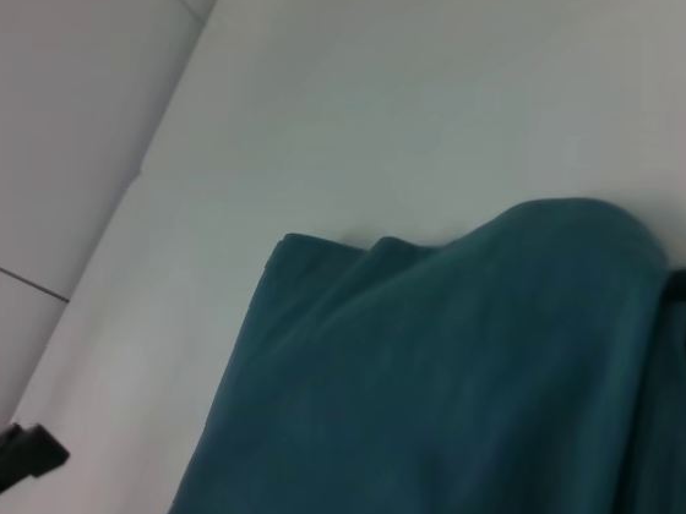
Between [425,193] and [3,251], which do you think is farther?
[3,251]

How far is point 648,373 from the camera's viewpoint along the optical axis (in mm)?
255

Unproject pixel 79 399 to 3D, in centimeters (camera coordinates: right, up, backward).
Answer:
(-22.8, -12.3, -65.0)

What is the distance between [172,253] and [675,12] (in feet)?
1.468

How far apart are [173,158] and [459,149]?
0.433 metres

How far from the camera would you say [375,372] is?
1.170 ft

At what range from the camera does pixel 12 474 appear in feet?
1.304

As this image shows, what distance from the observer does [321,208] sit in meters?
0.493

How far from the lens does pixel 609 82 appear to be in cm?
35.0

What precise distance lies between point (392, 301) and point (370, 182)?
0.376ft

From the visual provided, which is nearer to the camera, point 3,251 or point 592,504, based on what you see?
point 592,504

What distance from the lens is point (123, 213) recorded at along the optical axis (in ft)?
2.638

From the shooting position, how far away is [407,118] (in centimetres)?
46.8

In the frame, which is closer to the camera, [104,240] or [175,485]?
[175,485]

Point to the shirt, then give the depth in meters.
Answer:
[444,397], 0.320 meters

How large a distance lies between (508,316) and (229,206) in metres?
0.344

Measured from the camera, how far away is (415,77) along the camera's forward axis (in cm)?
48.5

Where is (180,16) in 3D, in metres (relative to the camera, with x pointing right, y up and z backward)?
(-0.197, 0.293, -0.908)
